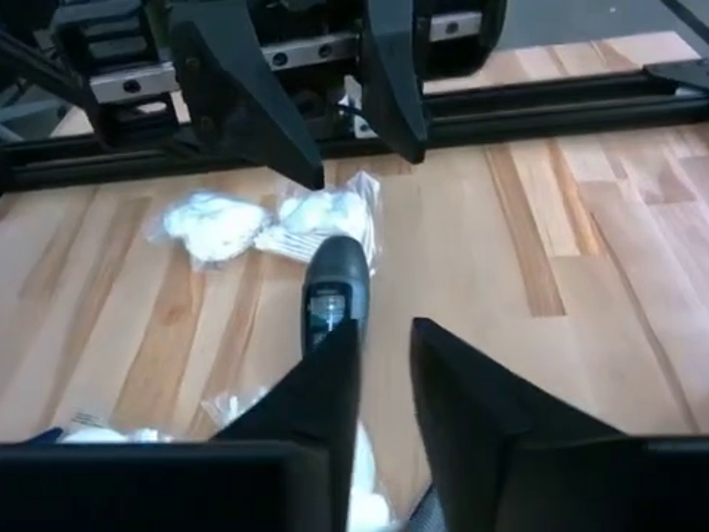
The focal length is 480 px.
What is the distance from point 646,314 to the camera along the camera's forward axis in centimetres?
31.9

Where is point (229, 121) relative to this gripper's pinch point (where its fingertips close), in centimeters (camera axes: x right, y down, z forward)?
(-6.0, -7.6, 8.5)

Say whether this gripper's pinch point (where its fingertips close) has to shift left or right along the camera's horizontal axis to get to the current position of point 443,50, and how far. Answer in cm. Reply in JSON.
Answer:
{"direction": "right", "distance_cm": 3.4}

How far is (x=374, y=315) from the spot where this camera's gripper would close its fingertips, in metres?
0.238

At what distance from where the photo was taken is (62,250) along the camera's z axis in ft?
1.446

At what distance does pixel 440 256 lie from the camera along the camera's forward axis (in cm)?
37.7

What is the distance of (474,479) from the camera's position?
0.230ft

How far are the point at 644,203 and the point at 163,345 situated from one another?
1.280ft

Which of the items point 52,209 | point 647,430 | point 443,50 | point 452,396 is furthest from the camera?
point 52,209

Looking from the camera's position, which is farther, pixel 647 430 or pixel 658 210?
pixel 658 210

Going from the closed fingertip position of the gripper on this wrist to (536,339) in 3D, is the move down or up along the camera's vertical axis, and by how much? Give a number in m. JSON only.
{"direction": "down", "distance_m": 0.030}

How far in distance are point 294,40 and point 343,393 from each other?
0.572ft

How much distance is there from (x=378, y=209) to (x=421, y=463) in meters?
0.215

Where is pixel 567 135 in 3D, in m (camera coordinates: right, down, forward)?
(0.202, -0.124, 0.457)

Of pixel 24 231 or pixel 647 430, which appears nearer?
pixel 647 430

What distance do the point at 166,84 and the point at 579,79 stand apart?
0.437 meters

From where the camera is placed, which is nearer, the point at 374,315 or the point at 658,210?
the point at 374,315

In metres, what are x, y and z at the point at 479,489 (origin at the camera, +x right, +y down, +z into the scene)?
(0.018, 0.032, 0.069)

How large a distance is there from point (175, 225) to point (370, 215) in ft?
0.551

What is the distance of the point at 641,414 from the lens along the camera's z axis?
0.276 metres

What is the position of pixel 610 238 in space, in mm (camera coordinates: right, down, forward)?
(194, -21, 366)

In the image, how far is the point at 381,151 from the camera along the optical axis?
0.470m

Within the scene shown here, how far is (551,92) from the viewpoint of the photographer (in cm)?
47.8

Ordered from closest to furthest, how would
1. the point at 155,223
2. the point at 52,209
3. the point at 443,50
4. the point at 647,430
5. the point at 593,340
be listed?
1. the point at 443,50
2. the point at 647,430
3. the point at 593,340
4. the point at 155,223
5. the point at 52,209

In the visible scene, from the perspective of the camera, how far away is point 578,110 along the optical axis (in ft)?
1.492

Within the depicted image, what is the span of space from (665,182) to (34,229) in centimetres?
57.8

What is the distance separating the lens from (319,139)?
472 millimetres
